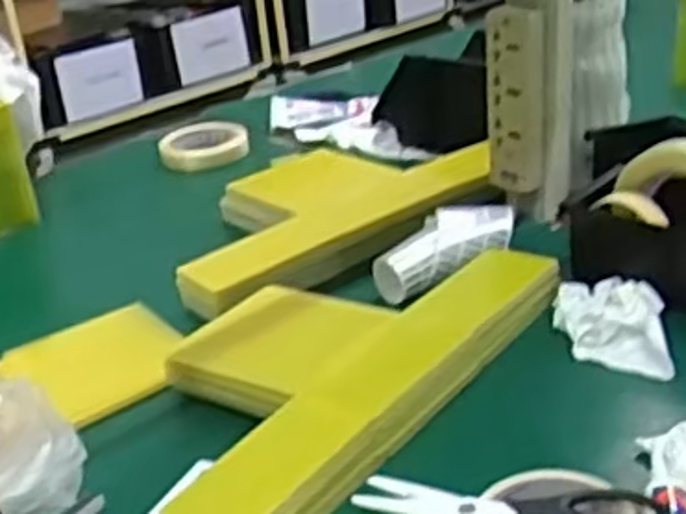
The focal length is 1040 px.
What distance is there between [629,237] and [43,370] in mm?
519

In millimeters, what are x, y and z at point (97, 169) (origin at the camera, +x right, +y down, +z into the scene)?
(-302, -107, 1294)

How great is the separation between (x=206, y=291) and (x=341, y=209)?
16.9 centimetres

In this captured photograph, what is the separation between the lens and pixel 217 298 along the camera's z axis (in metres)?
0.92

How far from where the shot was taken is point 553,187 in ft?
3.42

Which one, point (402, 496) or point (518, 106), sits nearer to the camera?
point (402, 496)

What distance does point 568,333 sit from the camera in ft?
2.75

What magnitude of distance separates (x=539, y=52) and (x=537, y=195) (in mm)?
142

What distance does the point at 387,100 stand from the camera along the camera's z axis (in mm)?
1281

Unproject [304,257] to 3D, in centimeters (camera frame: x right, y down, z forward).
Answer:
(-3.6, 0.1, 96.7)

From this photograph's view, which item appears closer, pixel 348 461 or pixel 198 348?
pixel 348 461

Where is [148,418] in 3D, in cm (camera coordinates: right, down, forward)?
(-15.4, 12.9, 82.2)

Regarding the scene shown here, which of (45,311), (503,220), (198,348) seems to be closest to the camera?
(198,348)

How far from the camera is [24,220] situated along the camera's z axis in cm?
116.7

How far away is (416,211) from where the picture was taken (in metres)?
0.99

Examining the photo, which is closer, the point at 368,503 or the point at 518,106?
the point at 368,503

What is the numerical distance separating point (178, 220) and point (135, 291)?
105 millimetres

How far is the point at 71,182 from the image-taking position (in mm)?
1297

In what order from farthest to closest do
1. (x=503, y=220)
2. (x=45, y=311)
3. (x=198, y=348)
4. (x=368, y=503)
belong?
1. (x=45, y=311)
2. (x=503, y=220)
3. (x=198, y=348)
4. (x=368, y=503)

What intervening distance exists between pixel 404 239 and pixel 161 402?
26.9 centimetres

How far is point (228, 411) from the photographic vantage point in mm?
805

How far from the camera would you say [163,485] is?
2.339 feet

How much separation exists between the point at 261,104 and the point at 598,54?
52.2cm
